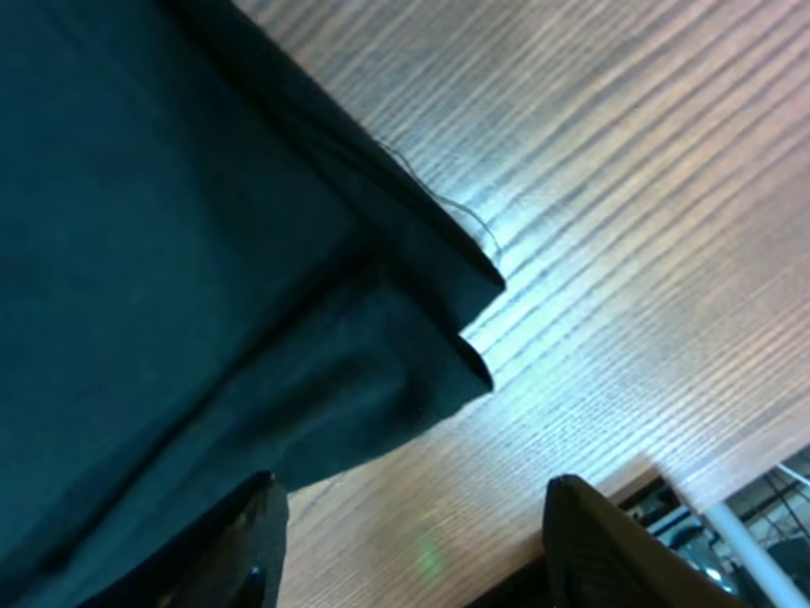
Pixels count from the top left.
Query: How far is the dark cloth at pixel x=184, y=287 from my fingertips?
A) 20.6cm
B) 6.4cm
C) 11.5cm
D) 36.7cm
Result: C
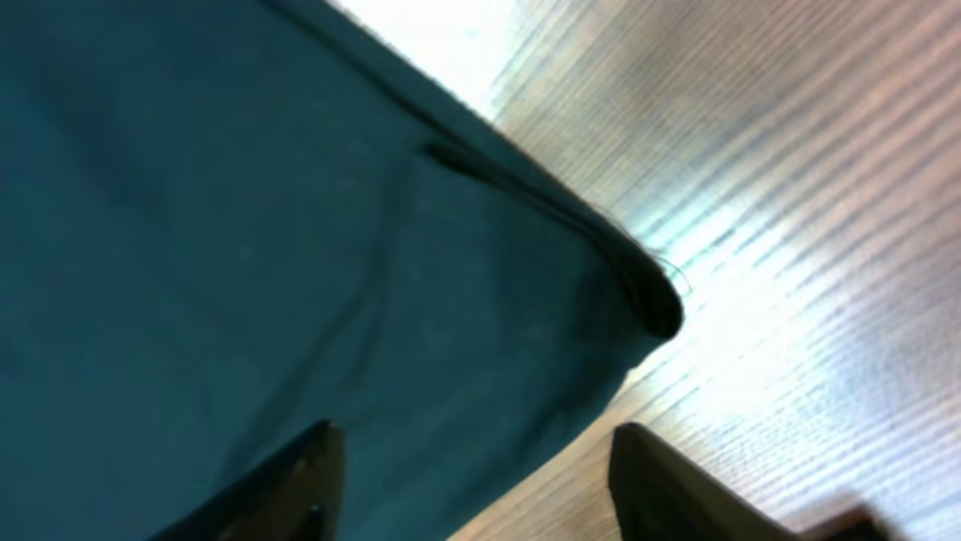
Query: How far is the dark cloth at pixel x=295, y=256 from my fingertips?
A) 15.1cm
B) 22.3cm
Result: A
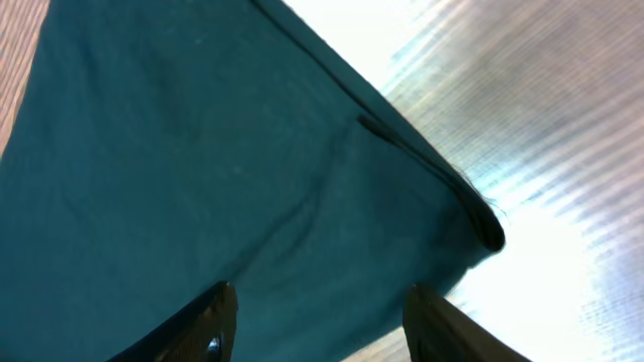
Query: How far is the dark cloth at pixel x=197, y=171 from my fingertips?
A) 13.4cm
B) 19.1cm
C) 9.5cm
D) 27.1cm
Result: B
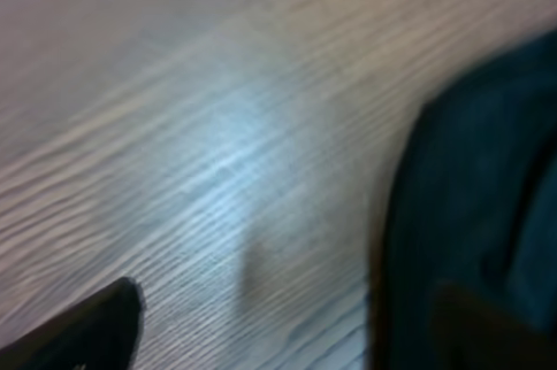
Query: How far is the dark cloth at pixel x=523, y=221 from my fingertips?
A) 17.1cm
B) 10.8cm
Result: A
